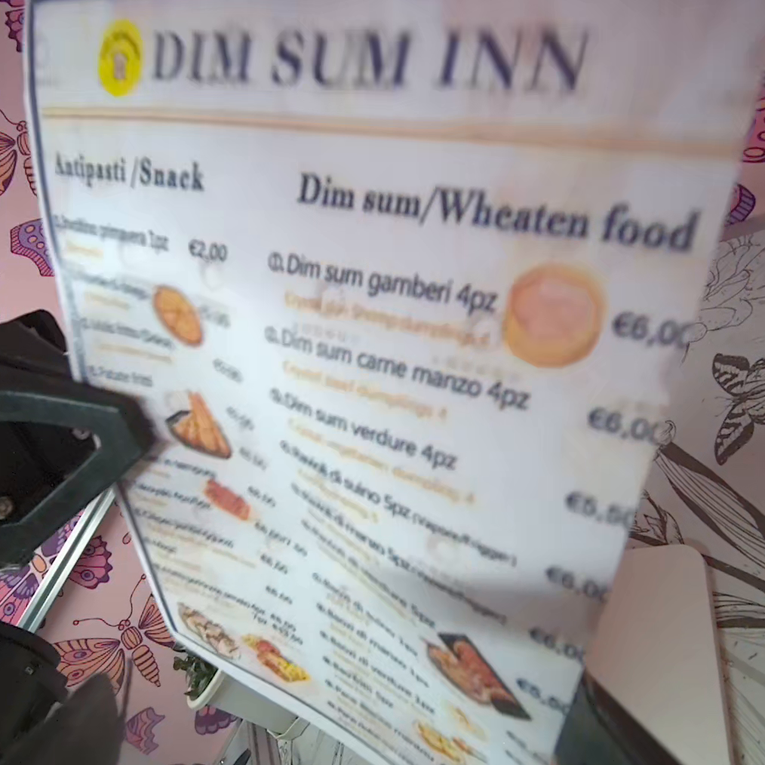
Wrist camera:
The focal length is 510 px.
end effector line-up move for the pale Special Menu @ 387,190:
7 millimetres right, 82 millimetres up
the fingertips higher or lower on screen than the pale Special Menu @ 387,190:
lower
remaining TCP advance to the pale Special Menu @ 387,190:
16 millimetres
